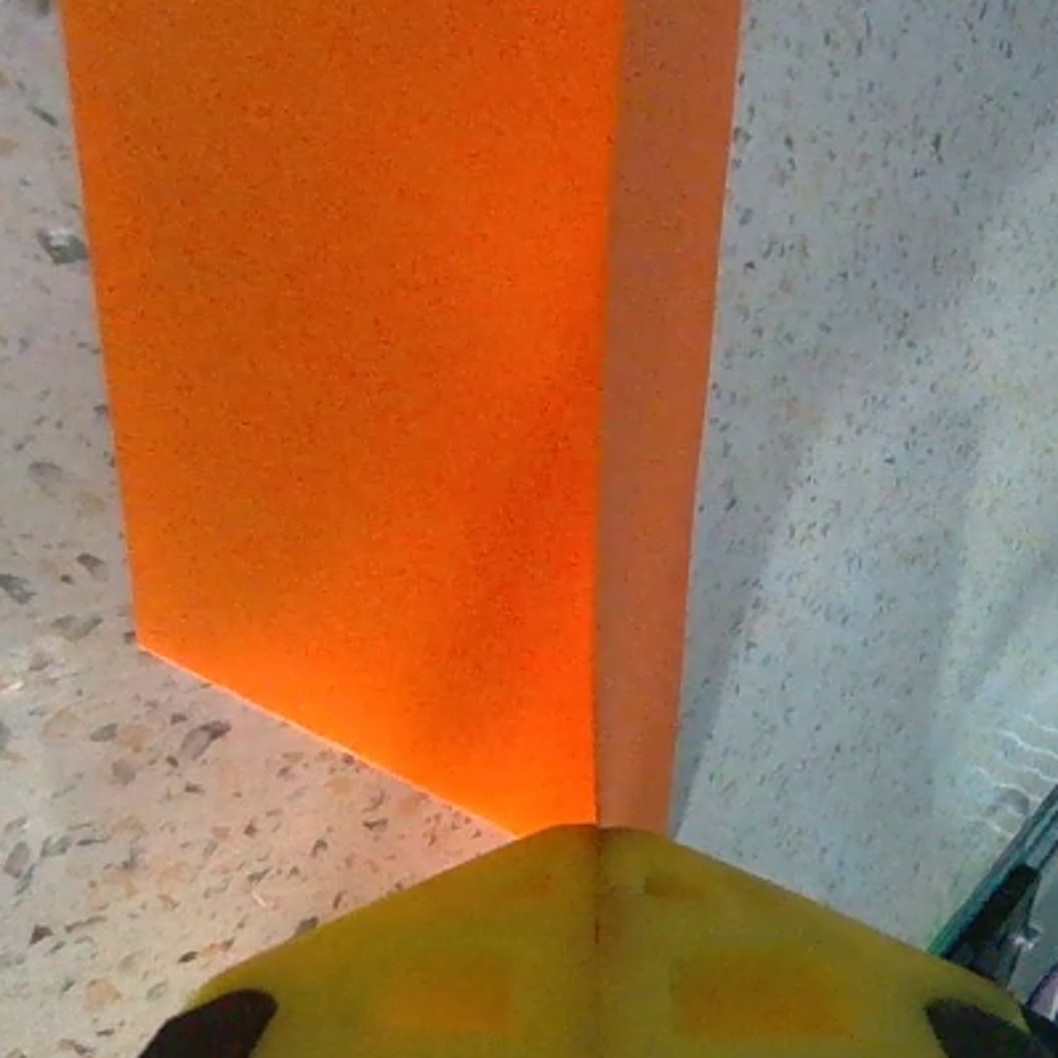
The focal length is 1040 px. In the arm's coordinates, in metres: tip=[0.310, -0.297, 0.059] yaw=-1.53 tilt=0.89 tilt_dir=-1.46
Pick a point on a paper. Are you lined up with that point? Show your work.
Paper: at (373, 322)
Spot straight below the gripper: (286, 695)
Error right in the image ≈ -0.004 m
Error up in the image ≈ 0.049 m
Image right, in the arm's axes = (cos(yaw), sin(yaw)) = (cos(-1.53), sin(-1.53)) = (0.041, -0.999)
Image up, in the arm's axes = (-sin(yaw), cos(yaw)) = (0.999, 0.041)
Move = error right · image right + error up · image up = -0.004 · (0.041, -0.999) + 0.049 · (0.999, 0.041) = (0.049, 0.006) m
Target = tip + move = (0.310, -0.297) + (0.049, 0.006) = (0.359, -0.291) m
Distance to move = √(0.049² + 0.006²) = 0.049 m
Lined up (within 0.02 m)? 0.049 ≥ 0.02, so no
